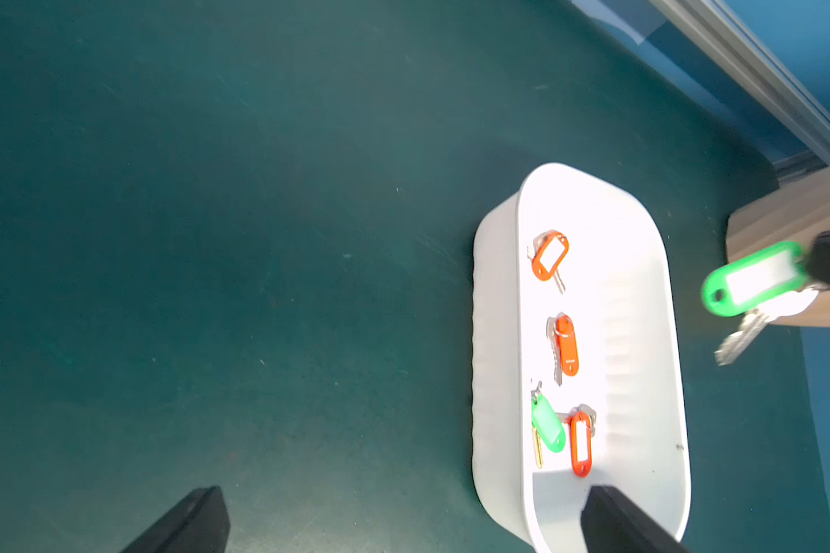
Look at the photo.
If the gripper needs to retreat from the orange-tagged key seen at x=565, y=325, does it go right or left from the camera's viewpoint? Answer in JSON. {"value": "left"}
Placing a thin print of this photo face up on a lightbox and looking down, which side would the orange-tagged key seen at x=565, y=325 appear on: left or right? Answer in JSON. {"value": "right"}
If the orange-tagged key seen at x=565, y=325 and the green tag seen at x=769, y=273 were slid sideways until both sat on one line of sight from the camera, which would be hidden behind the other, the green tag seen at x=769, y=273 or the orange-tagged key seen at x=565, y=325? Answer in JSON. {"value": "the orange-tagged key"}
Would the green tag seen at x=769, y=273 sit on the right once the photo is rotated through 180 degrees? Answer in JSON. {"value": "no"}
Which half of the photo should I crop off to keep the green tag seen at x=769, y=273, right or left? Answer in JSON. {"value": "left"}
